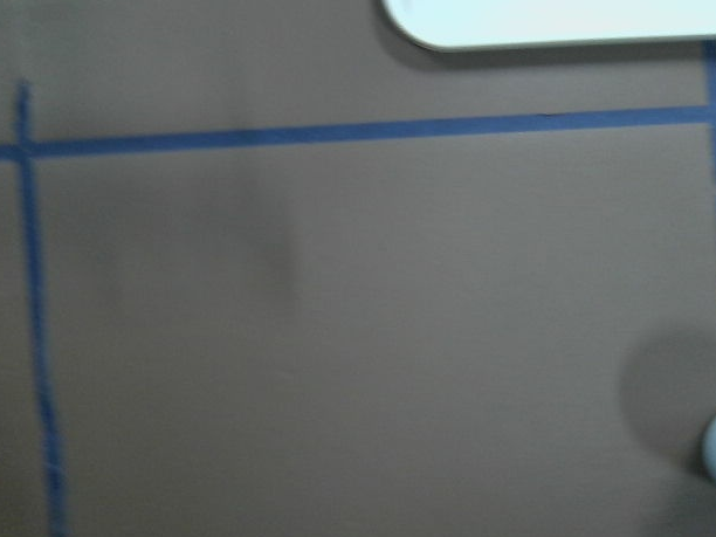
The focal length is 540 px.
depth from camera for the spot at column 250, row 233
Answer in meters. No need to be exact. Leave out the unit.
0.31
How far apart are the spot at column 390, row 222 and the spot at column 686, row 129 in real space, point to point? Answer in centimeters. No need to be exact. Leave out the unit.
18
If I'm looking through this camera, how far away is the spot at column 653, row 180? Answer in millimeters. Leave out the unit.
313
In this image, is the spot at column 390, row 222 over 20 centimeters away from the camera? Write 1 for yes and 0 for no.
1
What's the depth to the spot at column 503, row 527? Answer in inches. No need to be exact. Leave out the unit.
12
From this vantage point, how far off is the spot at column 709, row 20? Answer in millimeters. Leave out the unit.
311
